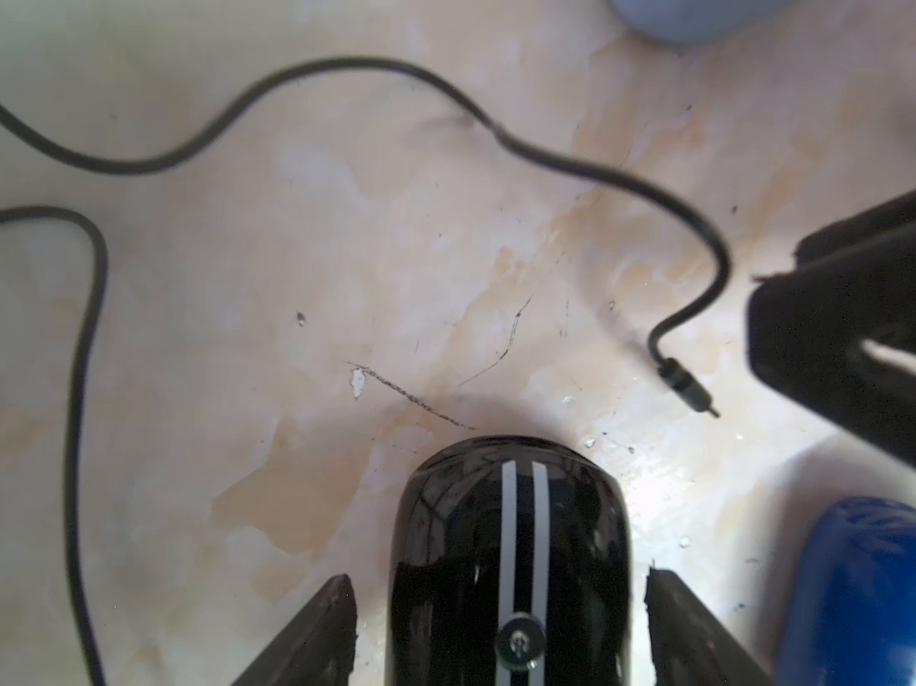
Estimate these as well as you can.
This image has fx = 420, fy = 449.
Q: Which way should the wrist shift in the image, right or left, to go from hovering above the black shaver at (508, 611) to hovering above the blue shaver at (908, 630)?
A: Right.
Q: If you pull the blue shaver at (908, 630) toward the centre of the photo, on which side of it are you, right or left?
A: Left.
